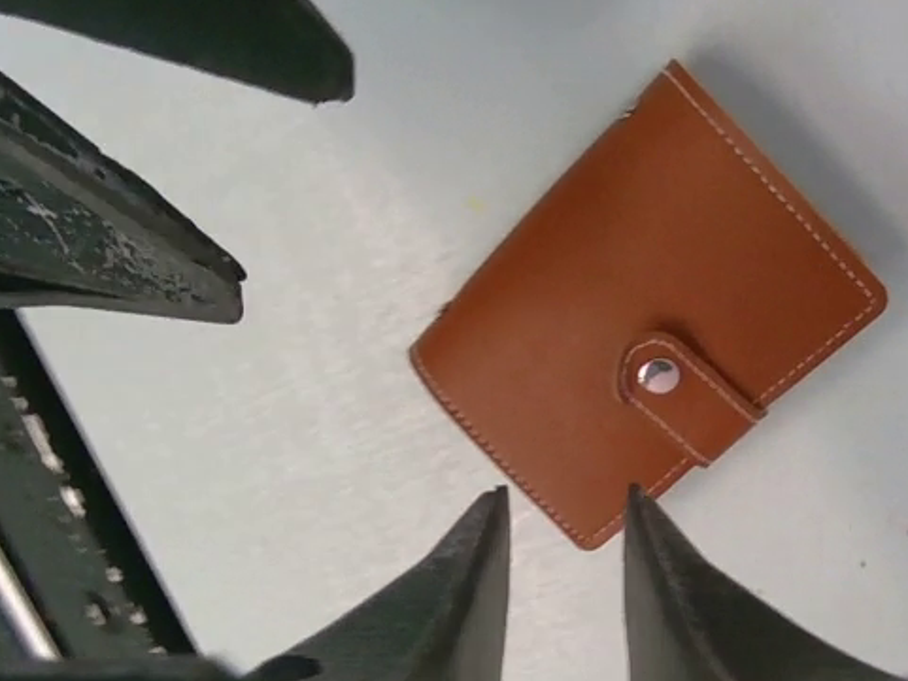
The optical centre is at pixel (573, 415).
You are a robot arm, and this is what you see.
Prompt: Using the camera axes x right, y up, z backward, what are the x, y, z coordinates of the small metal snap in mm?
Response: (21, 11, -203)

